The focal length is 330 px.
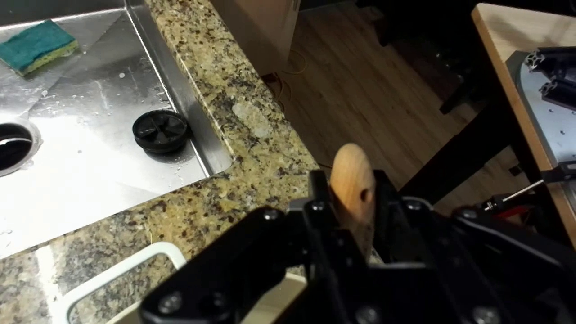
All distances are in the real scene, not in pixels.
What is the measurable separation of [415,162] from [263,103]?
1250 mm

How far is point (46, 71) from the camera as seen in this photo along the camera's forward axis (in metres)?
0.591

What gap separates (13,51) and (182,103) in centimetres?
31.9

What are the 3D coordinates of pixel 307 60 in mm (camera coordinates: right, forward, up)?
(90, 1750, 540)

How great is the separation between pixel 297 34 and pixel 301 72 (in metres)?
0.284

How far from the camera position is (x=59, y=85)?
583mm

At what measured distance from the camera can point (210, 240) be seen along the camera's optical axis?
0.336m

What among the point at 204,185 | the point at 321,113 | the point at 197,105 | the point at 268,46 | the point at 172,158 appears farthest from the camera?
the point at 321,113

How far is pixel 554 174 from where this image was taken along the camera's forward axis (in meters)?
0.417

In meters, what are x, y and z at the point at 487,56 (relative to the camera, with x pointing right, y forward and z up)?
(0.357, 0.597, 0.191)

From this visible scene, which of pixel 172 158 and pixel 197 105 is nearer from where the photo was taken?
pixel 197 105

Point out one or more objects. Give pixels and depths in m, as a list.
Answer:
- black drain stopper [160, 130]: 0.543 m

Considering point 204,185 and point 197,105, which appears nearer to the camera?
point 204,185

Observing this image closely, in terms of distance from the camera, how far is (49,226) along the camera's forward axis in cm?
46.8

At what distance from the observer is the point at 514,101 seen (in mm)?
524

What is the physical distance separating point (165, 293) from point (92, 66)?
26.06 inches

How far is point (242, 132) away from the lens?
408mm

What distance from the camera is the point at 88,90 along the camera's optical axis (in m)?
0.588
